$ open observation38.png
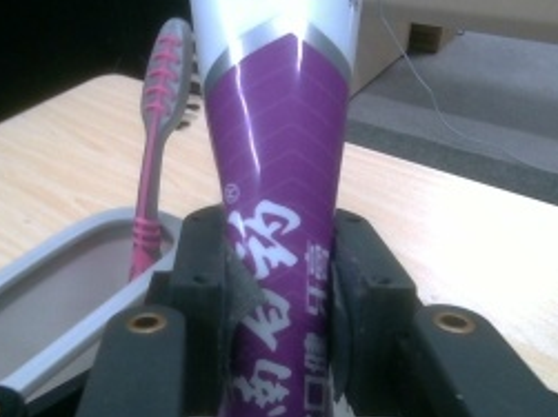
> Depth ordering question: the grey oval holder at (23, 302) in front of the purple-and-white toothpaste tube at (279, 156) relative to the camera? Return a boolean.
False
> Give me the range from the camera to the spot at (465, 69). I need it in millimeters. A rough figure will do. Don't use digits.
One thousand nine hundred fifty-one millimetres
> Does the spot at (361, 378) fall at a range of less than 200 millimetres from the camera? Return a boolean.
True
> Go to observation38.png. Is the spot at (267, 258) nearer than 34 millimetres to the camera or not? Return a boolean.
False
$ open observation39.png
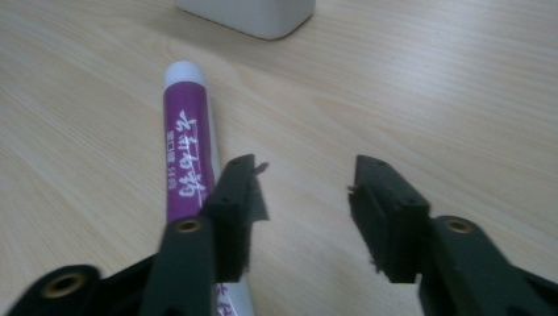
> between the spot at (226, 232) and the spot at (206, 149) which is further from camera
The spot at (206, 149)
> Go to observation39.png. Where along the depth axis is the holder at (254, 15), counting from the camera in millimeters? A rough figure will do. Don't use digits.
Two hundred twenty-seven millimetres
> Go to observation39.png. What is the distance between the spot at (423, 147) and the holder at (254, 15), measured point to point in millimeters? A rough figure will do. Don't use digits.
One hundred sixty-one millimetres
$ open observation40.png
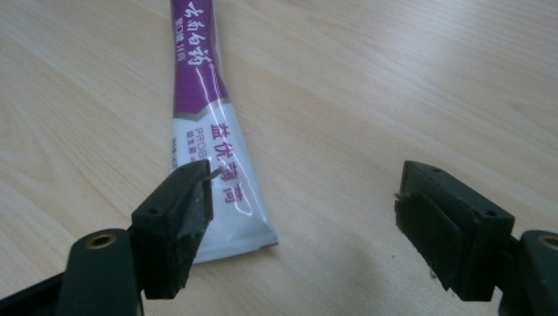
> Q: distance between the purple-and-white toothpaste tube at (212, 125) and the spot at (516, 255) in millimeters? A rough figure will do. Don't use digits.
One hundred twenty-three millimetres
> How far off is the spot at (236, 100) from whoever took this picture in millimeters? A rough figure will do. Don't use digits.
One hundred seventy-seven millimetres
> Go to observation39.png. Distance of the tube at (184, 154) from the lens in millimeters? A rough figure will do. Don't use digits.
One hundred forty-seven millimetres
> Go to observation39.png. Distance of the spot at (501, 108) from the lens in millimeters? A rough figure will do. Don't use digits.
One hundred eighty millimetres
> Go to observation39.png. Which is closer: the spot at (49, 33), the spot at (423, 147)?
The spot at (423, 147)
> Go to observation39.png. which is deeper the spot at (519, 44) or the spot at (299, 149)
The spot at (519, 44)
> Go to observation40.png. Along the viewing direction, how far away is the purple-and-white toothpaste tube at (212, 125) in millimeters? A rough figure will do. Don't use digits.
One hundred forty-three millimetres
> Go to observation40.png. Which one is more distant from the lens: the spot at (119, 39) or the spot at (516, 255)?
The spot at (119, 39)
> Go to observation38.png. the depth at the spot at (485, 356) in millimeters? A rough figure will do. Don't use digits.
Sixty-six millimetres
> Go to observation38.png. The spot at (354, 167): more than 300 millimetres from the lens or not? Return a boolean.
True
